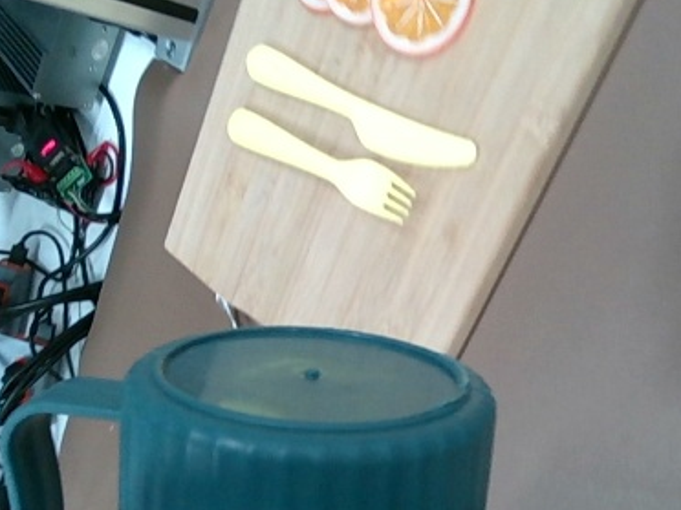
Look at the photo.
Range to the point at (200, 496)?
(A) 11.5 cm
(B) 22.3 cm
A
From this vantage point, how far off is the point at (167, 41)?
(A) 52.4 cm
(B) 183.2 cm
(C) 98.0 cm
A
How far from the point at (200, 496) is the point at (553, 381)?
(A) 14.2 cm
(B) 25.9 cm
B
